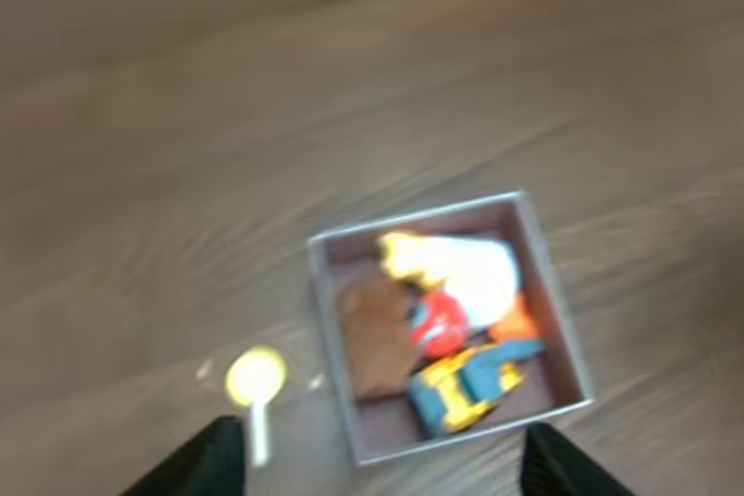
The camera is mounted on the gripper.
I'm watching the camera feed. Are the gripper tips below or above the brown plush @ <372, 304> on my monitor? Below
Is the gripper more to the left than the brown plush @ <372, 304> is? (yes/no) No
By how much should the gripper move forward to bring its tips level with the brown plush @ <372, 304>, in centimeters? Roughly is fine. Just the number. 32
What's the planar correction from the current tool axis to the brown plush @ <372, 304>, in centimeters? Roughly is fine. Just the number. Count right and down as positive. (-1, 17)
